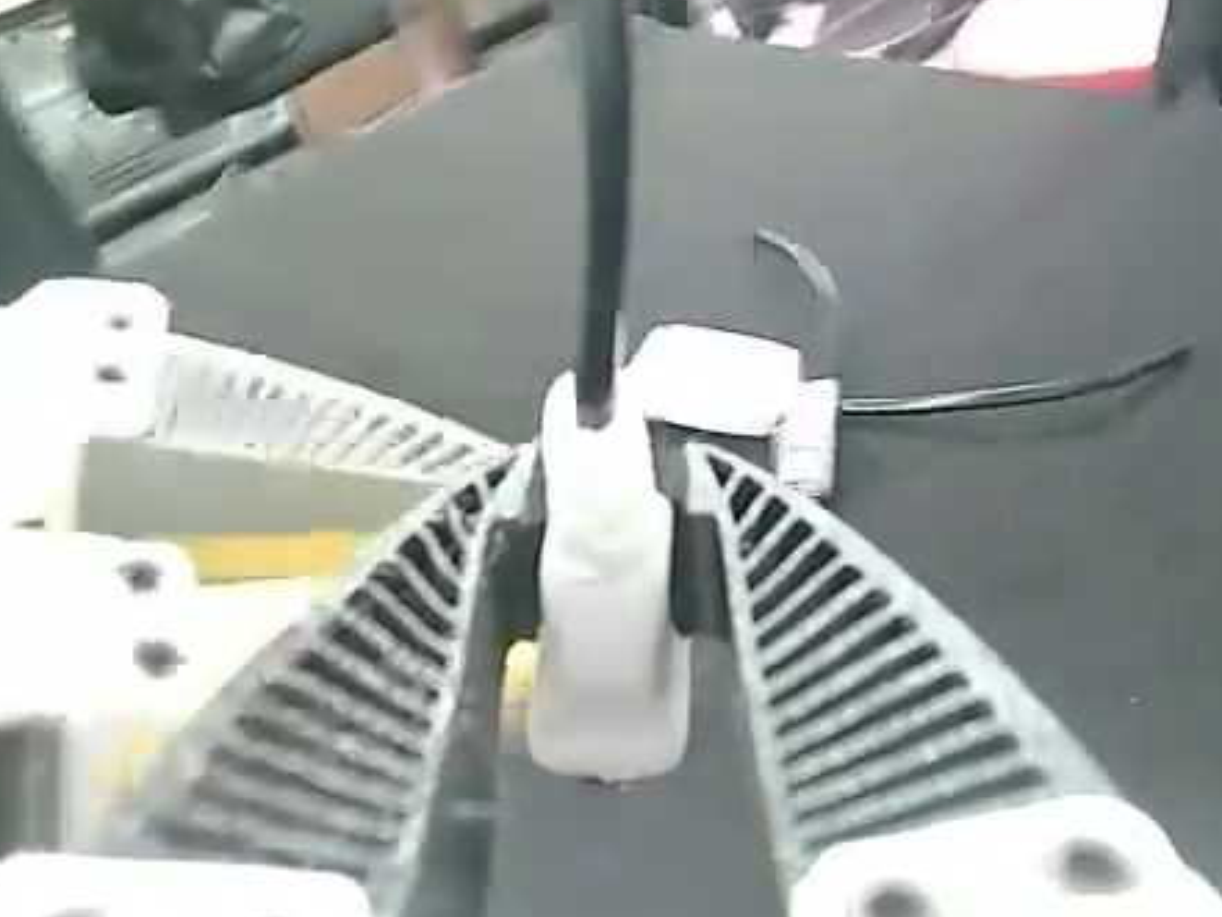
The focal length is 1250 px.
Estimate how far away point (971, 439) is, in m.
0.366
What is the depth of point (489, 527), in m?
0.113
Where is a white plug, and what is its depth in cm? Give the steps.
Location: (608, 718)
Edges: (605, 779), (623, 406)
Size in pixels = √((623 - 605)² + (779 - 406)²) = 373 px
Physical size ≈ 3.8 cm
Distance from the camera = focal length · physical size / size in pixels = 1250 · 3.8 / 373 = 12.7 cm
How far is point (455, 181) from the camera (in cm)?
58.9
